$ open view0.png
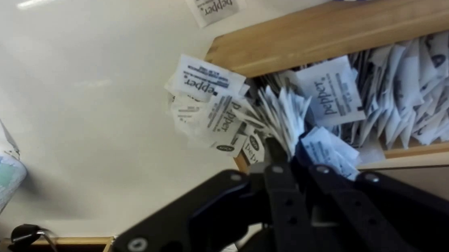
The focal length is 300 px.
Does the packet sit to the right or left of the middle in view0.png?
right
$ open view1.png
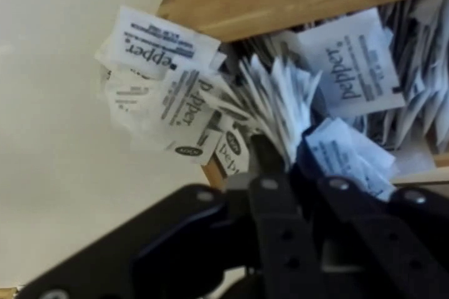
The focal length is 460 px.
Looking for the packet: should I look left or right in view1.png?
right
